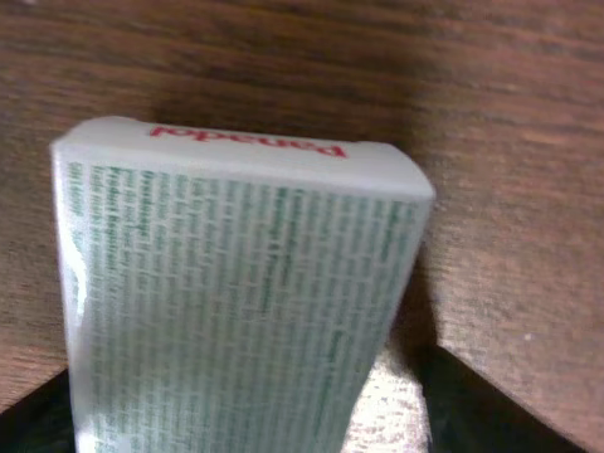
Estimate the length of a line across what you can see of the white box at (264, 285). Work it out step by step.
Physical span ≈ 4.7 cm
Edge pixels: (63, 285), (404, 285)
Span in the image = 404 - 63 = 341 px
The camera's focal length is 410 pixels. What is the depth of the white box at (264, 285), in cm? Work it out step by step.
Distance = focal length · physical span / span in the image = 410 · 4.7 / 341 = 5.7 cm
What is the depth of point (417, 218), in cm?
5.2
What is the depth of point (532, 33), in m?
0.072
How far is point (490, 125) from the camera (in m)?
0.077
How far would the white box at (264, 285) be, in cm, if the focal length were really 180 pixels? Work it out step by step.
Distance = focal length · physical span / span in the image = 180 · 4.7 / 341 = 2.5 cm
